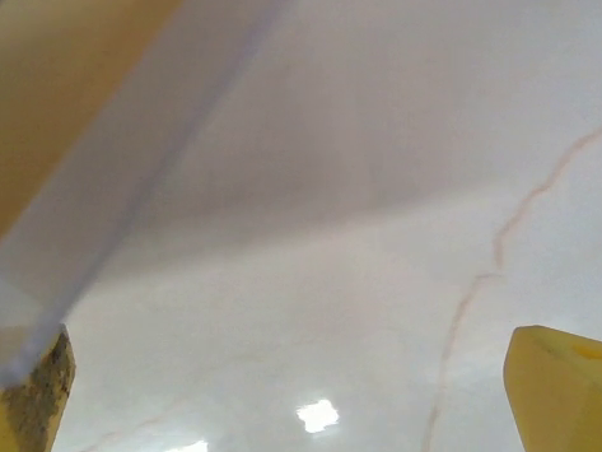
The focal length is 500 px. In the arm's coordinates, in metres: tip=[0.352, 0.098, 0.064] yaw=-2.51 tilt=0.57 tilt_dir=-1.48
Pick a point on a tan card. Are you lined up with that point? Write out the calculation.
Tan card: pixel (45, 82)
Going straight down, the gripper lands at: (235, 294)
Offset right in the image ≈ -0.049 m
Offset up in the image ≈ 0.057 m
Image right, in the arm's axes = (cos(yaw), sin(yaw)) = (cos(-2.51), sin(-2.51)) = (-0.807, -0.590)
Image up, in the arm's axes = (-sin(yaw), cos(yaw)) = (0.590, -0.807)
Move = offset right · image right + offset up · image up = -0.049 · (-0.807, -0.590) + 0.057 · (0.590, -0.807) = (0.073, -0.017) m
Target = tip + move = (0.352, 0.098) + (0.073, -0.017) = (0.425, 0.081) m
Distance to move = √(0.073² + (-0.017)²) = 0.075 m
Lined up (within 0.02 m)? 0.075 ≥ 0.02, so no
